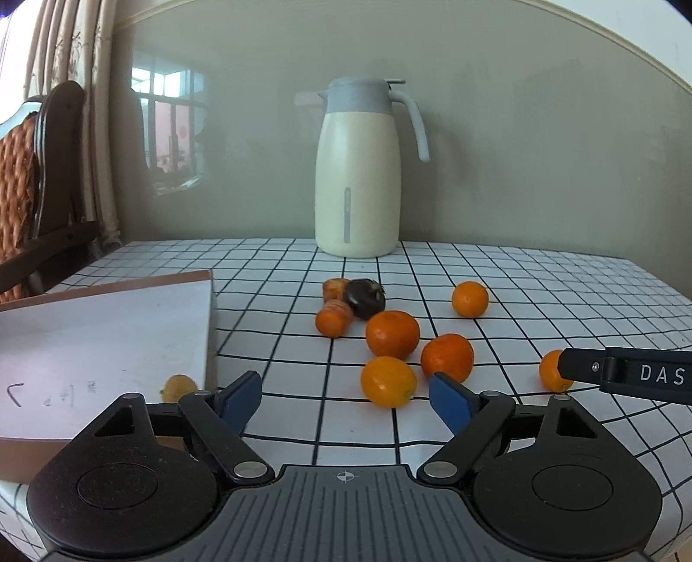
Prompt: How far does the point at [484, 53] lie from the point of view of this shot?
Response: Its depth is about 43.2 centimeters.

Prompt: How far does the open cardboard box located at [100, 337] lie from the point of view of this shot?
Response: Its depth is about 25.0 centimeters.

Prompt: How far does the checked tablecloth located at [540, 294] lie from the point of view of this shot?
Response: Its depth is about 36.7 centimeters.

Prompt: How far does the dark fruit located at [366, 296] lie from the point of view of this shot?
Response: Its depth is about 29.7 centimeters.

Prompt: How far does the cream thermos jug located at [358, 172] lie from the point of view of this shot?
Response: Its depth is about 41.9 centimeters.

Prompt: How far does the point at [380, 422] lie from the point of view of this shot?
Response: Its depth is about 19.2 centimeters.

